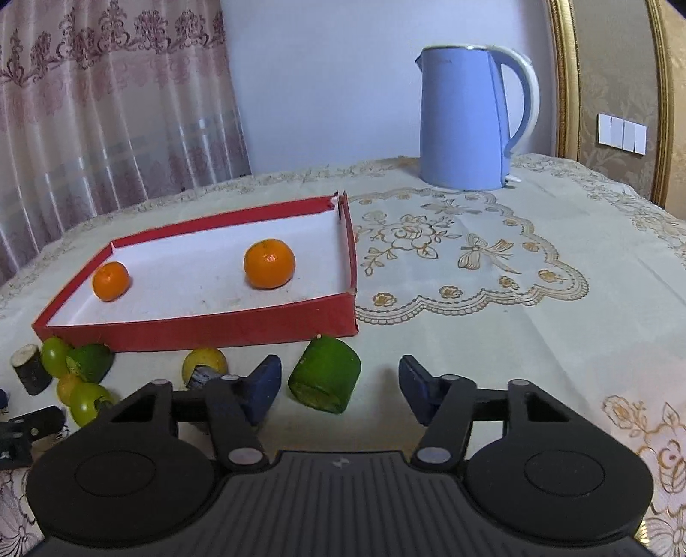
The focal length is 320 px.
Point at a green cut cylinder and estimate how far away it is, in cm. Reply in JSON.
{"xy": [322, 381], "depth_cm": 14.4}
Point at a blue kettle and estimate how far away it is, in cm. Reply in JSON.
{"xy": [465, 142], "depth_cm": 40.4}
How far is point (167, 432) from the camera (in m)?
0.06
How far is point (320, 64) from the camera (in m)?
0.94
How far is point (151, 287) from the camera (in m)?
0.29
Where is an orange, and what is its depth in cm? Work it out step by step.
Position in the image: (270, 260)
Endpoints: (244, 271), (294, 256)
Span in the image = √((294 - 244)² + (271 - 256)²) = 52 px
Real span ≈ 4.2 cm
Depth = focal length · real span / span in the image = 320 · 4.2 / 52 = 25.8 cm
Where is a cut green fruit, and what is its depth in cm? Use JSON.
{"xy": [91, 362], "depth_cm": 17.6}
